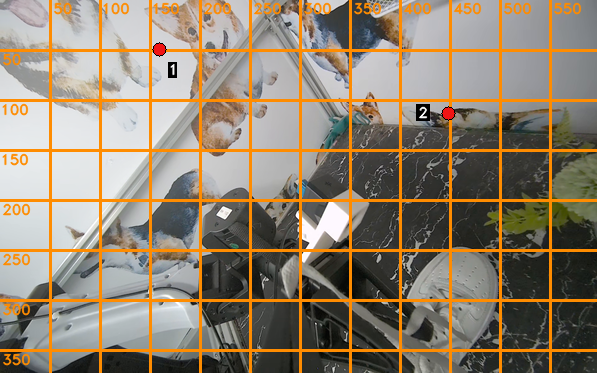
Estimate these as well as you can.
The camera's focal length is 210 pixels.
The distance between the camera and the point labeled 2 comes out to 50.3cm.
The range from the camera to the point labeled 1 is 51.1cm.
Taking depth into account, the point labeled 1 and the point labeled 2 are 71.8cm apart.
